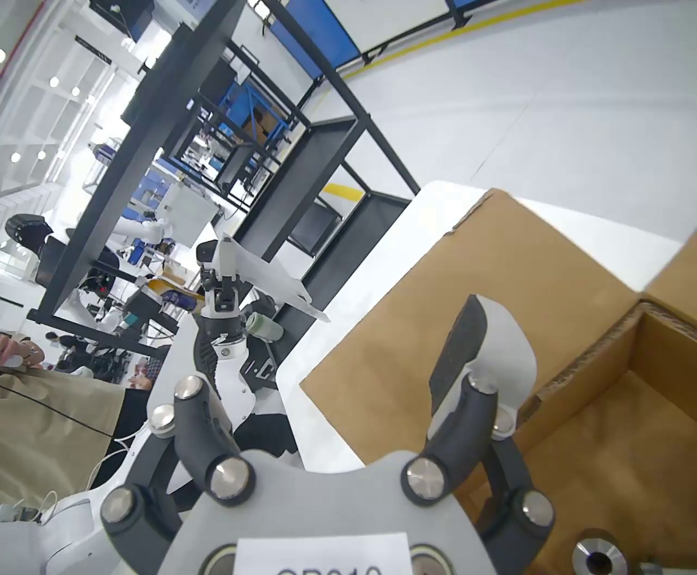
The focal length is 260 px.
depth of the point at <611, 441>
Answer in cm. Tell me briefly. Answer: From the lens, the point at <611, 441> is about 23.8cm away.
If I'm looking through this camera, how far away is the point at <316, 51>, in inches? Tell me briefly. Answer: The estimated depth of the point at <316, 51> from the camera is 20.0in.
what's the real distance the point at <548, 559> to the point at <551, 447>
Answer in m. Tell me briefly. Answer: Taking depth into account, the point at <548, 559> and the point at <551, 447> are 0.101m apart.
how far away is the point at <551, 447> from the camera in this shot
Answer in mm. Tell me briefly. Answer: Along the camera's viewing axis, the point at <551, 447> is 272mm out.
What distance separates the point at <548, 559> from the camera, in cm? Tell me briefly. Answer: The point at <548, 559> sits 23.5cm from the camera.
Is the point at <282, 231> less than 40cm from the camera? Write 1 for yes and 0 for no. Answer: 0
